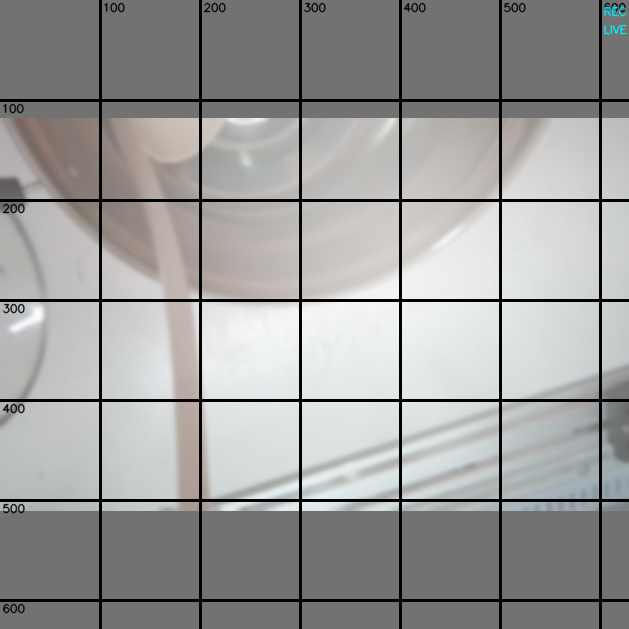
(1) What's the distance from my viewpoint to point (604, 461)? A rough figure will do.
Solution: approximately 19 inches
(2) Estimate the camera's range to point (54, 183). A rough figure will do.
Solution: approximately 6 inches
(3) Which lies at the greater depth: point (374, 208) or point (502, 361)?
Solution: point (502, 361)
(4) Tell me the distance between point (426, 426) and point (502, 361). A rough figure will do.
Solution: approximately 3 inches
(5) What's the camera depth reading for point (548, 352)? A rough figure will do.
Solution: approximately 17 inches
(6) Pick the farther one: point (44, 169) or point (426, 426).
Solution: point (426, 426)
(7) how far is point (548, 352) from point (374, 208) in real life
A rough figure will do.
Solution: approximately 9 inches
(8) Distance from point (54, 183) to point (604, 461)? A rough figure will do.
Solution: approximately 20 inches
